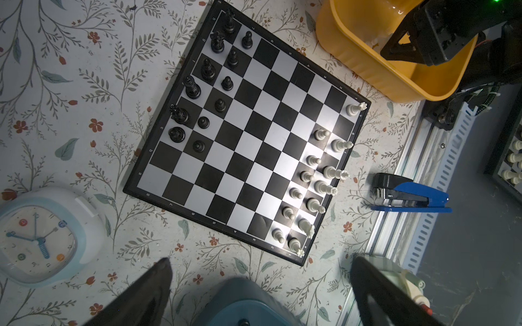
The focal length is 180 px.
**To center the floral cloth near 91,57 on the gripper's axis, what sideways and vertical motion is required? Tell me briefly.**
Shift 9 inches left and 4 inches up.

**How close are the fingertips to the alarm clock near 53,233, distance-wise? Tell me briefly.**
11 inches.

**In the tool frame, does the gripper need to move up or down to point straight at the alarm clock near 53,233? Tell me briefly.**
You'd move down.

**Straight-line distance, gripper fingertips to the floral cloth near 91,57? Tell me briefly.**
13 inches, roughly.

